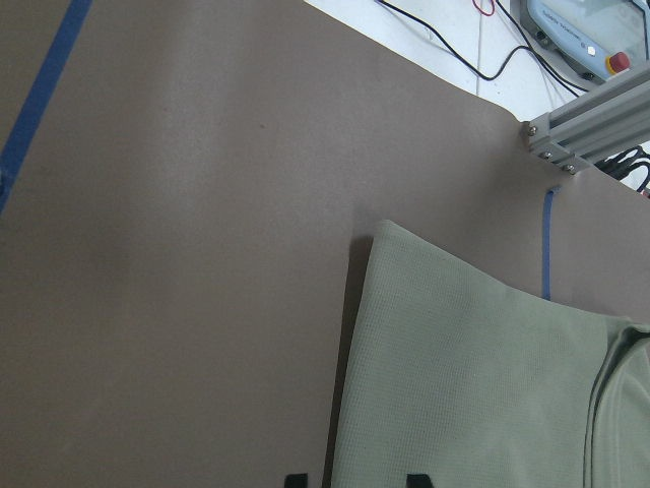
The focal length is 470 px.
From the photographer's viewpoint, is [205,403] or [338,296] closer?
[205,403]

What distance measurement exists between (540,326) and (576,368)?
0.052 metres

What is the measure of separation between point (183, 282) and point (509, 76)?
55.8 cm

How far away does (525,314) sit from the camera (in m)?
0.388

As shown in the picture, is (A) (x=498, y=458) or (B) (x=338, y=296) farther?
(A) (x=498, y=458)

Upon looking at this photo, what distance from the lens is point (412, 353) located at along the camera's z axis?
0.324 meters

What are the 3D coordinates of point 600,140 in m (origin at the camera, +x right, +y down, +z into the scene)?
(0.237, -0.091, 0.406)

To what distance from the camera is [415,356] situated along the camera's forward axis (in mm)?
325

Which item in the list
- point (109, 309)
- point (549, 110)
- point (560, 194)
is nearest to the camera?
point (109, 309)

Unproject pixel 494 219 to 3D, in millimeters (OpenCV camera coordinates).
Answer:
(142, -23, 399)

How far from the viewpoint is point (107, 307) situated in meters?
0.241

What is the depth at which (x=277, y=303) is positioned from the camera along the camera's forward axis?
28.7 centimetres

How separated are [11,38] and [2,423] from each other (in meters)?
0.195

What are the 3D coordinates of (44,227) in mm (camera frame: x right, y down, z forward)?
(-141, -10, 236)

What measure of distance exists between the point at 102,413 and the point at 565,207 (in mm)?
420

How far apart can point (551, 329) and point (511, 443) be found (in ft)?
0.346

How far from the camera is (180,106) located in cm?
28.7

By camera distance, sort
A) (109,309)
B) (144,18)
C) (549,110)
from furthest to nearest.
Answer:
(549,110)
(144,18)
(109,309)

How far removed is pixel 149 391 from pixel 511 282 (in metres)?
0.290

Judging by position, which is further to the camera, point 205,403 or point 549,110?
point 549,110

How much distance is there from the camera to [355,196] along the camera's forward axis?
0.335 metres

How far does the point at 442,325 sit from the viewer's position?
13.47 inches

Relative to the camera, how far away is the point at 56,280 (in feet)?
0.766
